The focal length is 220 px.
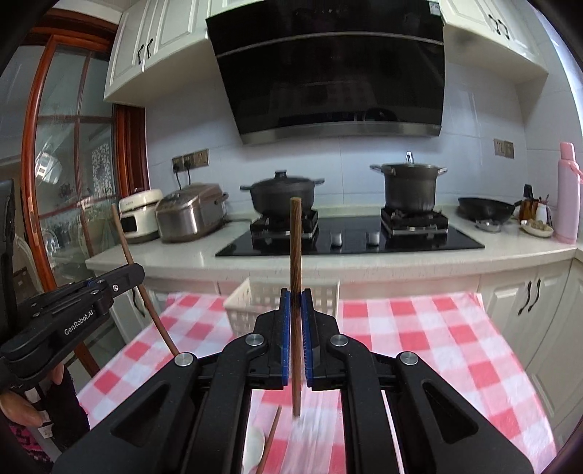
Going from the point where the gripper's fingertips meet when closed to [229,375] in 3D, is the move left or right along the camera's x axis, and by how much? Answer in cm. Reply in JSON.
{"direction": "left", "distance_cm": 2.1}

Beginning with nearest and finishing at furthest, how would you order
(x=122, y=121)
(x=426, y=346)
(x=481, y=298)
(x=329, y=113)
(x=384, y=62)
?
(x=426, y=346)
(x=481, y=298)
(x=384, y=62)
(x=329, y=113)
(x=122, y=121)

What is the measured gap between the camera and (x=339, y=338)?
0.255 feet

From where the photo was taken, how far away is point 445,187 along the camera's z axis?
2.995 ft

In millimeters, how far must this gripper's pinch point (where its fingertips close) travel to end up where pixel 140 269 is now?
148

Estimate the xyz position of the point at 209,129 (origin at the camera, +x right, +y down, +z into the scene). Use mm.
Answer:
(-447, -599, 1041)

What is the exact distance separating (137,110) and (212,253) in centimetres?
121.7

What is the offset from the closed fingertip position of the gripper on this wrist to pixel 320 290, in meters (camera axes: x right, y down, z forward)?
(0.040, 0.036, 0.200)

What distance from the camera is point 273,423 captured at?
234 mm

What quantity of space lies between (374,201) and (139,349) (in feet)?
3.48

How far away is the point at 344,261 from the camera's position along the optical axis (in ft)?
1.72

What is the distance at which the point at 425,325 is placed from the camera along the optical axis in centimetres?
38.5

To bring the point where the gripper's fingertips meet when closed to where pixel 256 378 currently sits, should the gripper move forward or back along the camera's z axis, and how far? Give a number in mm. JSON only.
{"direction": "back", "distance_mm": 67}

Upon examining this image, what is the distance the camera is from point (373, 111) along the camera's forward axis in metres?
0.77

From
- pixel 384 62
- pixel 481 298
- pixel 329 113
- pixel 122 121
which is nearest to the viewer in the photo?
pixel 481 298

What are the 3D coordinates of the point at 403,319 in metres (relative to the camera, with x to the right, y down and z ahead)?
(0.237, 0.167, 0.421)

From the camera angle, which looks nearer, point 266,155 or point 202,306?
point 202,306

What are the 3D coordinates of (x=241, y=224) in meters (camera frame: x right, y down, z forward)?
(-0.243, -0.081, 1.051)

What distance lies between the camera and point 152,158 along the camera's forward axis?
3.802 feet

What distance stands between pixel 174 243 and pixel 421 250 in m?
0.89

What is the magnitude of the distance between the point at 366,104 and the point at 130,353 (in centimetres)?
110.5

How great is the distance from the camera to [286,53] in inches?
24.60

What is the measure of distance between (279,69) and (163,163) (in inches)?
35.28

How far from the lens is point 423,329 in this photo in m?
0.37

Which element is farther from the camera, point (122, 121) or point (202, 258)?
point (122, 121)

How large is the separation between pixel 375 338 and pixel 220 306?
0.39 meters

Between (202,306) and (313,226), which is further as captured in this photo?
(313,226)
